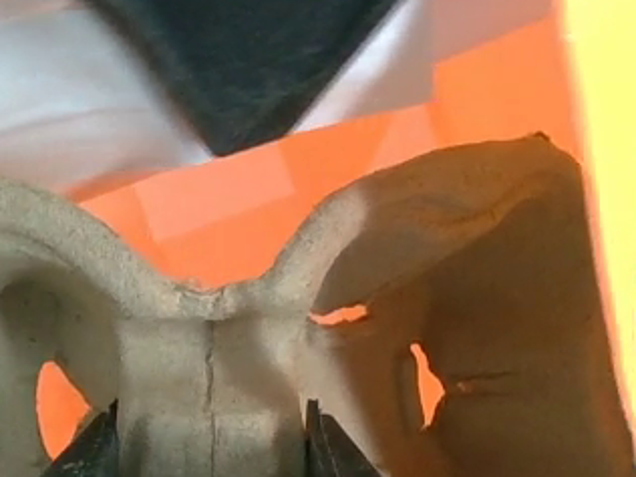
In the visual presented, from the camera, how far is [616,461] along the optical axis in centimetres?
15.4

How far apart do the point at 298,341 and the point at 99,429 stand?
1.46 inches

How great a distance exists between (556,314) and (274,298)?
6.4cm

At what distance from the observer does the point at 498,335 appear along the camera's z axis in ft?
0.53

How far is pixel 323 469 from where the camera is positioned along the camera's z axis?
0.11 metres

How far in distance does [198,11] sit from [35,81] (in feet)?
0.11

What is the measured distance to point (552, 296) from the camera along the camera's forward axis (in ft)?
0.50

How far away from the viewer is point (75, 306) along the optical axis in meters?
0.13

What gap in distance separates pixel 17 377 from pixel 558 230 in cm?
10.5

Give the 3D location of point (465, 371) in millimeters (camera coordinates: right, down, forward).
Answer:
(31, 28, 169)

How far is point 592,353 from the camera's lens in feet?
0.50

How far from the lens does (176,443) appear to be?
0.12 m

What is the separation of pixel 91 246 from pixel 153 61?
1.35 inches

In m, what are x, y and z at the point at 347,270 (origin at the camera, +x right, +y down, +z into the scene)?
(0.005, 0.006, 0.137)

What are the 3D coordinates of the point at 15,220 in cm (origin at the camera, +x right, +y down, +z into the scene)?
(-4.4, -0.3, 11.3)

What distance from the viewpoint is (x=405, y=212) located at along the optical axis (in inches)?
5.15

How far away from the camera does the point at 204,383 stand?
119 mm

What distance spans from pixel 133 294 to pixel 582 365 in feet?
0.29
